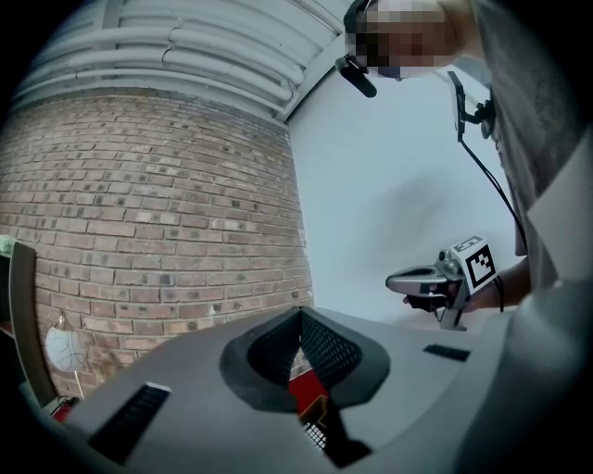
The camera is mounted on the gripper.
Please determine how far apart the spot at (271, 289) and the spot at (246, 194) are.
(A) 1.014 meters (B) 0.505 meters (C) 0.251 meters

B

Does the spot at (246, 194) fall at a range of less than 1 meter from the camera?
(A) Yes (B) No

A

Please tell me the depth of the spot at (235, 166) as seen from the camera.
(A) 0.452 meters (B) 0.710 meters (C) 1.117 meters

B

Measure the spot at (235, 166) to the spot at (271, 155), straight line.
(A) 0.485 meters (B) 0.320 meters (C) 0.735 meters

B

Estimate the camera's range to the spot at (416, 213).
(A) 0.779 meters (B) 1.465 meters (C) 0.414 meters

C

